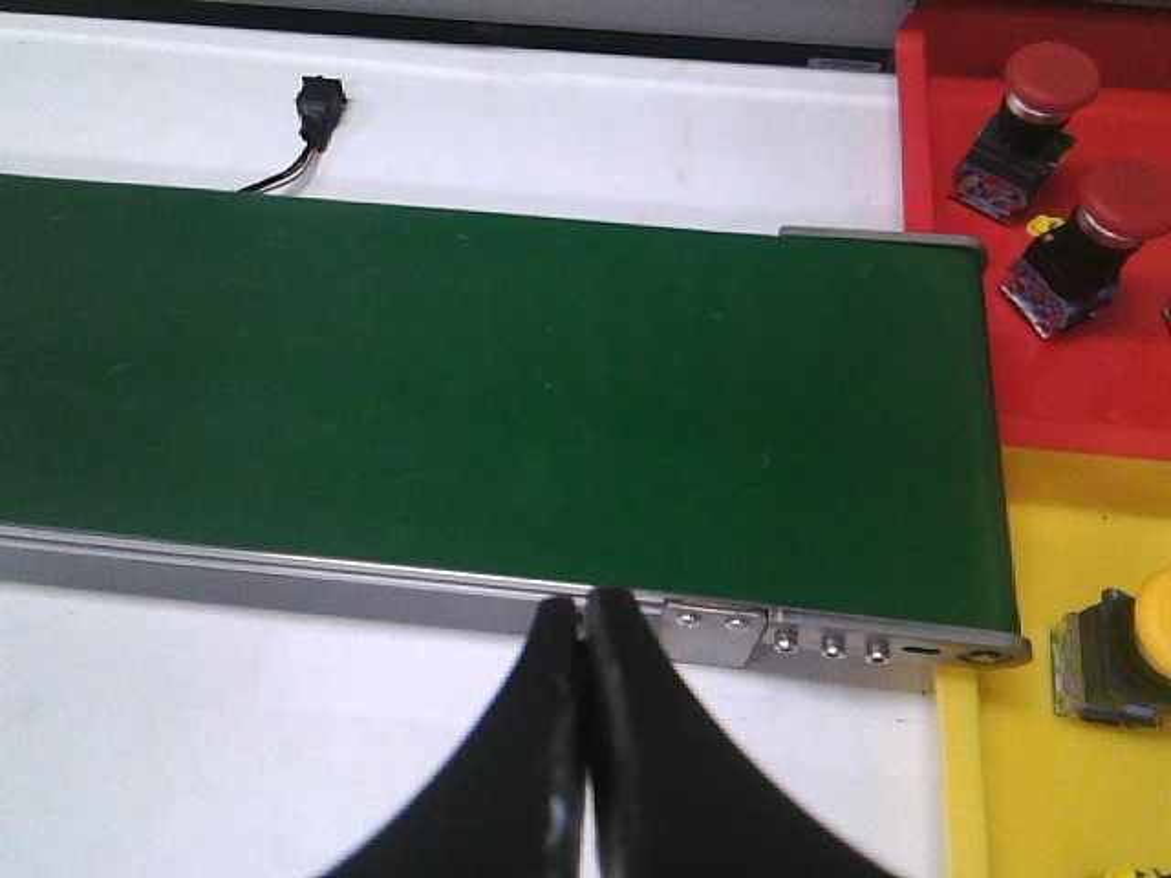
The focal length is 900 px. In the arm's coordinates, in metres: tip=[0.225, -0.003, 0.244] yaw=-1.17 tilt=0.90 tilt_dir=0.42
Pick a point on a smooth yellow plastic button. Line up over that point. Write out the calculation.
Smooth yellow plastic button: at (1153, 604)
Spot straight below the gripper: (616, 828)
Gap right in the image ~ 0.165 m
Gap up in the image ~ 0.059 m
Image right, in the arm's axes = (cos(yaw), sin(yaw)) = (cos(-1.17), sin(-1.17)) = (0.390, -0.921)
Image up, in the arm's axes = (-sin(yaw), cos(yaw)) = (0.921, 0.390)
Move = gap right * image right + gap up * image up = 0.165 * (0.390, -0.921) + 0.059 * (0.921, 0.390) = (0.119, -0.129) m
New position = tip + move = (0.225, -0.003) + (0.119, -0.129) = (0.344, -0.132) m
Length of the move = sqrt(0.119**2 + (-0.129)**2) = 0.176 m
Lined up already (within 0.02 m)? 0.176 >= 0.02, so no
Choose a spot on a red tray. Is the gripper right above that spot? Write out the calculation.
Red tray: at (1087, 388)
Spot straight below the gripper: (616, 828)
Gap right in the image ~ 0.209 m
Gap up in the image ~ 0.179 m
Image right, in the arm's axes = (cos(yaw), sin(yaw)) = (cos(-1.17), sin(-1.17)) = (0.390, -0.921)
Image up, in the arm's axes = (-sin(yaw), cos(yaw)) = (0.921, 0.390)
Move = gap right * image right + gap up * image up = 0.209 * (0.390, -0.921) + 0.179 * (0.921, 0.390) = (0.246, -0.123) m
New position = tip + move = (0.225, -0.003) + (0.246, -0.123) = (0.471, -0.126) m
Length of the move = sqrt(0.246**2 + (-0.123)**2) = 0.275 m
Lined up (within 0.02 m)? 0.275 >= 0.02, so no
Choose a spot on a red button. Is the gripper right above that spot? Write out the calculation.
Red button: at (1054, 77)
Spot straight below the gripper: (616, 828)
Gap right in the image ~ 0.192 m
Gap up in the image ~ 0.280 m
Image right, in the arm's axes = (cos(yaw), sin(yaw)) = (cos(-1.17), sin(-1.17)) = (0.390, -0.921)
Image up, in the arm's axes = (-sin(yaw), cos(yaw)) = (0.921, 0.390)
Move = gap right * image right + gap up * image up = 0.192 * (0.390, -0.921) + 0.280 * (0.921, 0.390) = (0.333, -0.068) m
New position = tip + move = (0.225, -0.003) + (0.333, -0.068) = (0.558, -0.071) m
Length of the move = sqrt(0.333**2 + (-0.068)**2) = 0.340 m
Lined up (within 0.02 m)? 0.340 >= 0.02, so no
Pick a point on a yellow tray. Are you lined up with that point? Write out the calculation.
Yellow tray: at (1054, 796)
Spot straight below the gripper: (616, 828)
Gap right in the image ~ 0.154 m
Gap up in the image ~ 0.016 m
Image right, in the arm's axes = (cos(yaw), sin(yaw)) = (cos(-1.17), sin(-1.17)) = (0.390, -0.921)
Image up, in the arm's axes = (-sin(yaw), cos(yaw)) = (0.921, 0.390)
Move = gap right * image right + gap up * image up = 0.154 * (0.390, -0.921) + 0.016 * (0.921, 0.390) = (0.075, -0.136) m
New position = tip + move = (0.225, -0.003) + (0.075, -0.136) = (0.300, -0.139) m
Length of the move = sqrt(0.075**2 + (-0.136)**2) = 0.155 m
Lined up (within 0.02 m)? 0.155 >= 0.02, so no
